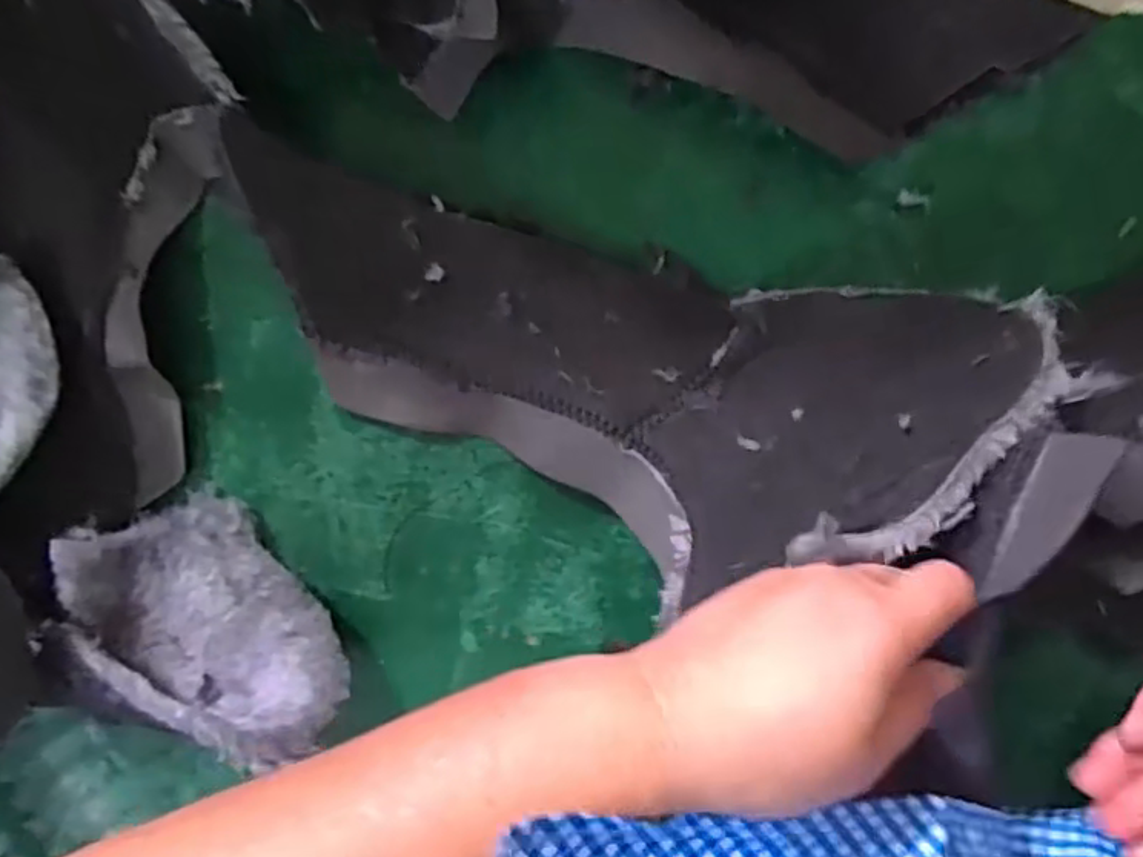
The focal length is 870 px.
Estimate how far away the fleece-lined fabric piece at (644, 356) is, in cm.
41.7
